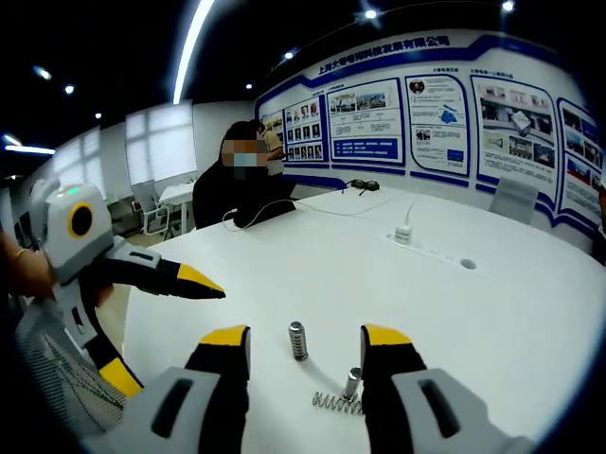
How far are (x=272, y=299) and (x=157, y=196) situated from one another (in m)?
4.35

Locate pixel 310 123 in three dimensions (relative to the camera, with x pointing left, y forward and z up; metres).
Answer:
(-0.056, 2.922, 1.816)

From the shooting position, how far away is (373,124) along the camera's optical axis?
6.844ft

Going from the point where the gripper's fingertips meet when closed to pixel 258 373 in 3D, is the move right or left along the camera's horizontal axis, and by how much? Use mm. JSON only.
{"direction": "left", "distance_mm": 57}

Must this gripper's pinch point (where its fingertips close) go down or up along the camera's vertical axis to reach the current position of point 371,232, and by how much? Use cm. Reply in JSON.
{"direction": "up", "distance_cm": 6.6}

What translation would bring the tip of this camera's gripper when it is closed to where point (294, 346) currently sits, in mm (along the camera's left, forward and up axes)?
(16, 61, -58)

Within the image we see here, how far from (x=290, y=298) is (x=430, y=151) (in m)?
2.13

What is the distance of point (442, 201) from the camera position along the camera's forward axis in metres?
0.76

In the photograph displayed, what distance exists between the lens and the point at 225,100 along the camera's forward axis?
379.2cm

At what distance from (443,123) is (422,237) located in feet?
5.99

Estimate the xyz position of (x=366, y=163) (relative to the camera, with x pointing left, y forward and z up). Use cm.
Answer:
(-78.5, 240.2, 92.1)

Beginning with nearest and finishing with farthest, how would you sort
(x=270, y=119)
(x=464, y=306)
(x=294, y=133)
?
(x=464, y=306), (x=294, y=133), (x=270, y=119)

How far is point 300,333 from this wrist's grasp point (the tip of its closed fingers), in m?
0.06

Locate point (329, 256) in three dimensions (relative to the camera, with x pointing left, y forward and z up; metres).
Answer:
(-0.046, 0.408, -0.048)

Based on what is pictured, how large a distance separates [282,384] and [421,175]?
2276 millimetres

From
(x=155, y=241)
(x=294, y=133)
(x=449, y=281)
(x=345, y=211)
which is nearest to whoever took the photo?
(x=449, y=281)

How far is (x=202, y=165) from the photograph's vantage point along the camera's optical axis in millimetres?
4004

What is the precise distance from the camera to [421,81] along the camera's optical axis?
1.36 metres

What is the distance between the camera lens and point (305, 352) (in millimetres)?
194

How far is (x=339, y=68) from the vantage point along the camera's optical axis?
2061mm

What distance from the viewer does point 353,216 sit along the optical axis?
632mm

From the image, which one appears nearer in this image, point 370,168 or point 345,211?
point 345,211

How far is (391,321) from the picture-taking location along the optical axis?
23.2cm

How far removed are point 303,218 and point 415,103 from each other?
78.80 inches

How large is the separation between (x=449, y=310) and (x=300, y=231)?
16.18 inches

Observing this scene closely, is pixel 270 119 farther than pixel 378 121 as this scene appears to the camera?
Yes
